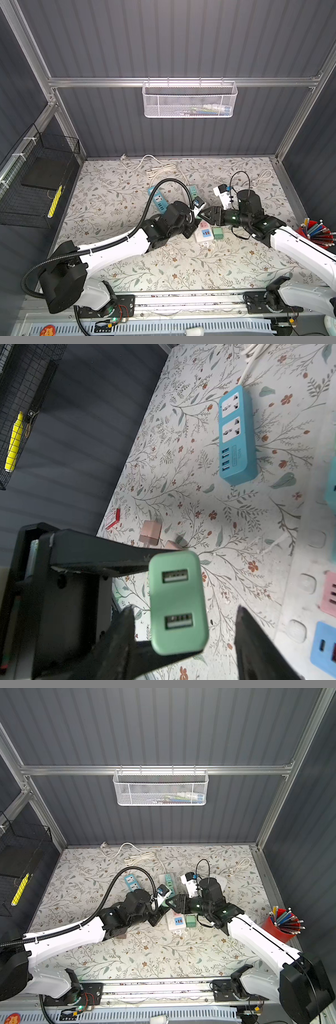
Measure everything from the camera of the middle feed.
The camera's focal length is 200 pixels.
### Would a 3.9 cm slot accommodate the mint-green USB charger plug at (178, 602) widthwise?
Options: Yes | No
Yes

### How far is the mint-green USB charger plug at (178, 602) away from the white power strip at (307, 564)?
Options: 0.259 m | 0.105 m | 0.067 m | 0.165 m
0.165 m

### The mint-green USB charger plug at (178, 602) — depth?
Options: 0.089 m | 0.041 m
0.089 m

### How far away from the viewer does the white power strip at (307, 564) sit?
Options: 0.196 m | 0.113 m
0.196 m

